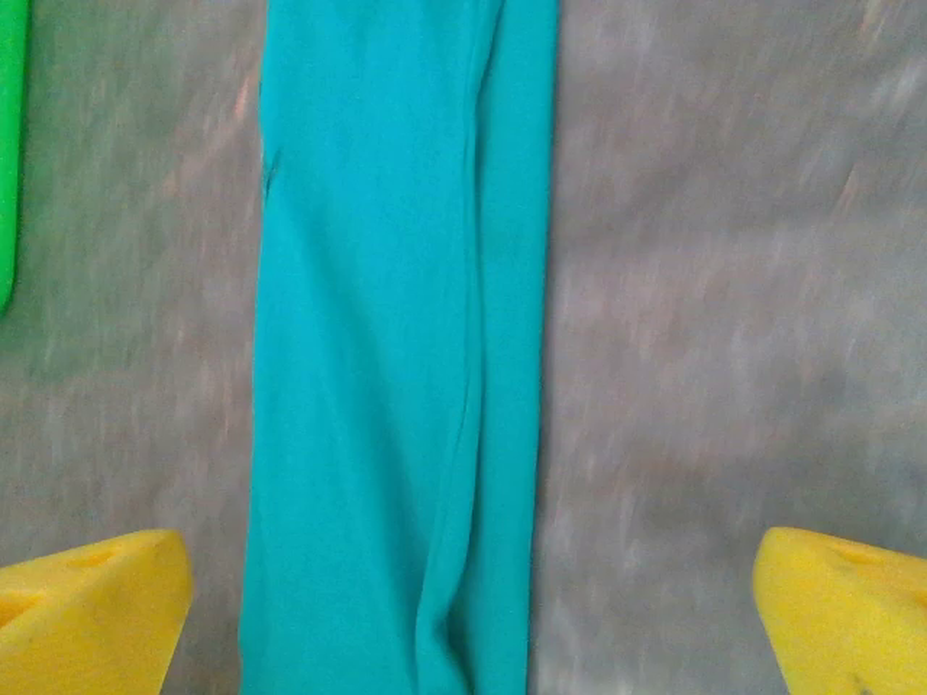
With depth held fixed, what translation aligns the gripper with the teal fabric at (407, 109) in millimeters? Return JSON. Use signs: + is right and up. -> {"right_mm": -28, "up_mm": 56}
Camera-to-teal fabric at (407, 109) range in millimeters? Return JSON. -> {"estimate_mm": 250}
